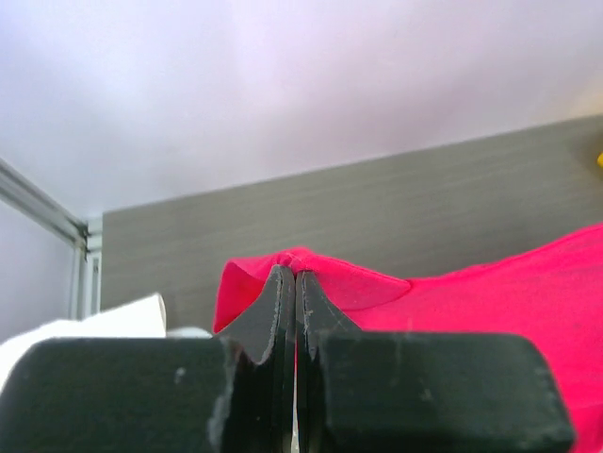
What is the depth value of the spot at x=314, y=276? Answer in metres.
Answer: Maybe 0.13 metres.
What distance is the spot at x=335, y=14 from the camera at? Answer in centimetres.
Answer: Depth: 37 centimetres.
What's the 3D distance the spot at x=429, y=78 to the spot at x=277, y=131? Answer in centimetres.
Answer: Best guess: 21 centimetres.
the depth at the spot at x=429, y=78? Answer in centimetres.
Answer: The camera is 48 centimetres from the spot at x=429, y=78.
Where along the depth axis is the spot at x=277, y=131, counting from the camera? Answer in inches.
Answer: 20 inches.
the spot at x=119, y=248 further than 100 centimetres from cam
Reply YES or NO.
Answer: NO
